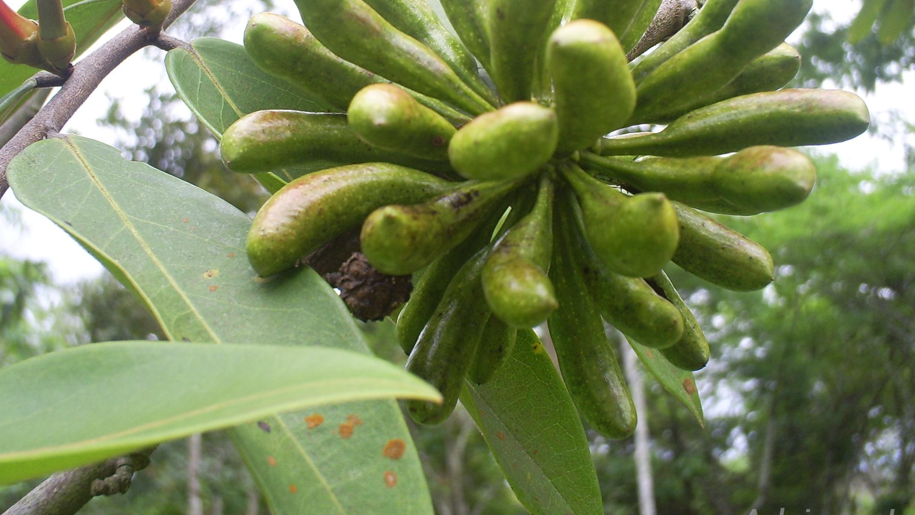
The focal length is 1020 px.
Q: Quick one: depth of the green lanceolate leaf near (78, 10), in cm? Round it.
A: Close to 21 centimetres.
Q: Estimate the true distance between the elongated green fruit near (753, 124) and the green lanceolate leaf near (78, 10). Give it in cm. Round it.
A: approx 14 centimetres
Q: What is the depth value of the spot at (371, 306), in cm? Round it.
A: Maybe 15 centimetres.
